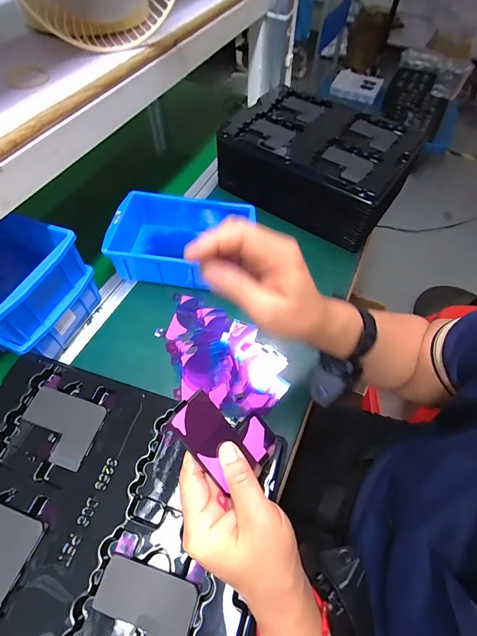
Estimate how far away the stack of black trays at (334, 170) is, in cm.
57.9
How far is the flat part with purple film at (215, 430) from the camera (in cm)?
25.3
